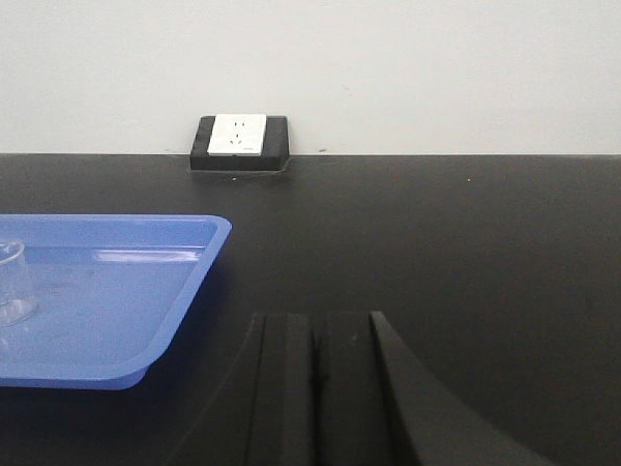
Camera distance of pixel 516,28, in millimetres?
756

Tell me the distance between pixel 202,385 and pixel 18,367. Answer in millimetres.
120

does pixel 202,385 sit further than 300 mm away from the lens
Yes.

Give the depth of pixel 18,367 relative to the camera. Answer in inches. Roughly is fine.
14

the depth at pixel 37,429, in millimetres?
329

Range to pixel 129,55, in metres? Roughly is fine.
0.84

